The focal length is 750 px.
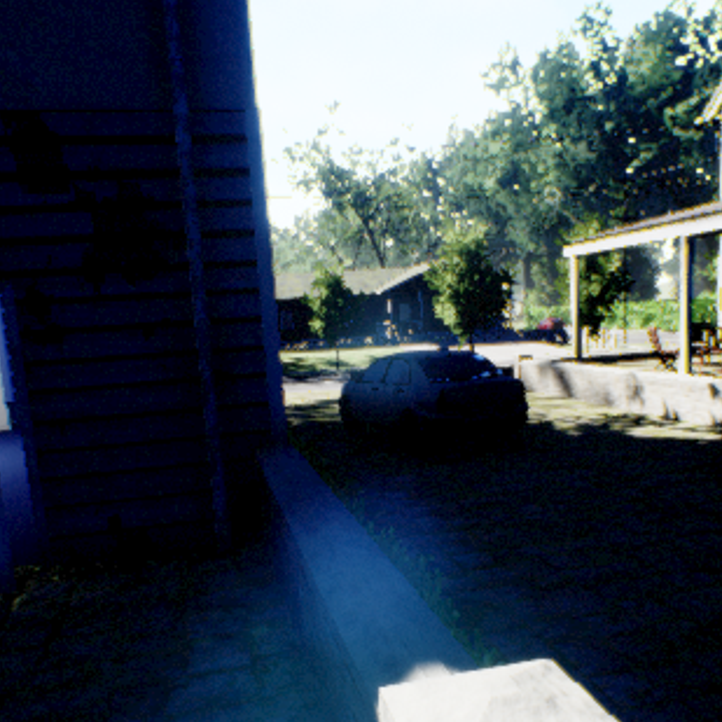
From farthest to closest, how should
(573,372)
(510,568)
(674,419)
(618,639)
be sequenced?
(573,372), (674,419), (510,568), (618,639)

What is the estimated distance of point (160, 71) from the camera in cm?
605

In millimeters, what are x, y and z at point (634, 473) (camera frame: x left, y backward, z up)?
(-3751, -10069, -1575)

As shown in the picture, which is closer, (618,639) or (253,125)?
(618,639)

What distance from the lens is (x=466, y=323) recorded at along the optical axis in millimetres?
34675

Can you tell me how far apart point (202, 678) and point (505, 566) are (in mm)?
3597

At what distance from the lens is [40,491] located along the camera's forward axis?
5.93m

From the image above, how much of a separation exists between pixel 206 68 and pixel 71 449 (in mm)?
3163

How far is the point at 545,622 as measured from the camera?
5.40m

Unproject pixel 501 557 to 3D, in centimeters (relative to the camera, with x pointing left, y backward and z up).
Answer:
(-134, -695, -190)

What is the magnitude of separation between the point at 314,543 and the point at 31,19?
15.2 ft

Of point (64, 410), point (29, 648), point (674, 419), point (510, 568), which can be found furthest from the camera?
point (674, 419)

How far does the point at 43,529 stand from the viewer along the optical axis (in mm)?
5946

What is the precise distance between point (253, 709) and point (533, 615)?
2.79 m

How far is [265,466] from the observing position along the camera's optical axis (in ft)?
18.3

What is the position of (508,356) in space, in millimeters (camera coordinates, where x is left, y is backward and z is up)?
(-9919, -50465, 61)

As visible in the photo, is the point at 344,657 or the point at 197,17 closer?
the point at 344,657

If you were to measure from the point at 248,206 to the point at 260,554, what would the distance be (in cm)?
281

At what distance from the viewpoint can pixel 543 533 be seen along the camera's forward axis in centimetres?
760

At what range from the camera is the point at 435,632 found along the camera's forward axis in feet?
7.82

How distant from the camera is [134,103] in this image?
19.7 feet

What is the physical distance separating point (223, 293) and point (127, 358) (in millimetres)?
929

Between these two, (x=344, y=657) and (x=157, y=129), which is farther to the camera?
(x=157, y=129)
